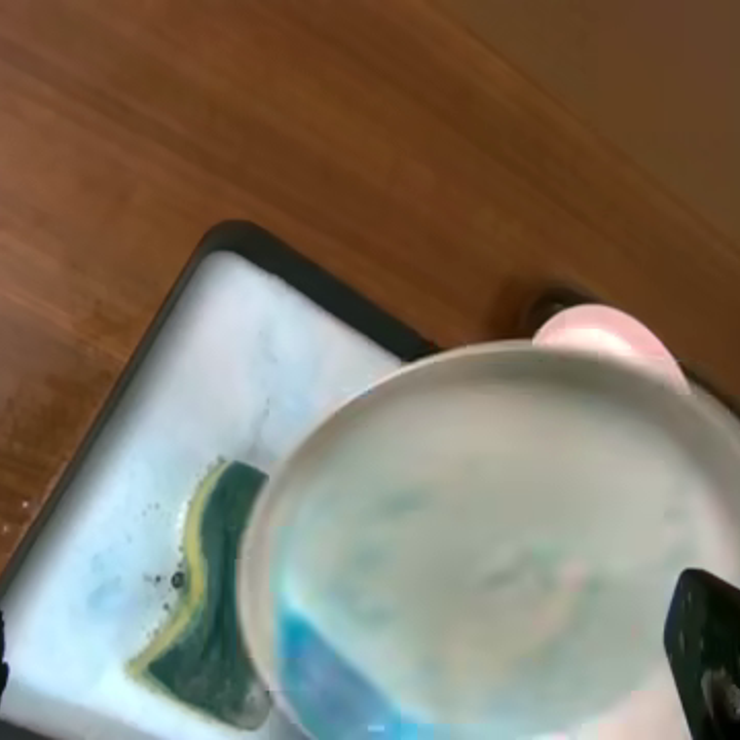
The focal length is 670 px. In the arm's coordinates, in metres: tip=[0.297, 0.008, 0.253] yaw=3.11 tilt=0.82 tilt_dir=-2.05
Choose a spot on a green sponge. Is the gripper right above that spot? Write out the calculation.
Green sponge: pixel (196, 615)
Spot straight below the gripper: (102, 565)
Offset right in the image ≈ 0.048 m
Offset up in the image ≈ -0.025 m
Image right, in the arm's axes = (cos(yaw), sin(yaw)) = (cos(3.11), sin(3.11)) = (-1.000, 0.032)
Image up, in the arm's axes = (-sin(yaw), cos(yaw)) = (-0.032, -1.000)
Move = offset right × image right + offset up × image up = 0.048 × (-1.000, 0.032) + (-0.025) × (-0.032, -1.000) = (-0.047, 0.027) m
Goal = tip + move = (0.297, 0.008) + (-0.047, 0.027) = (0.250, 0.035) m
Distance to move = √((-0.047)² + 0.027²) = 0.054 m
Lined up (within 0.02 m)? 0.054 ≥ 0.02, so no
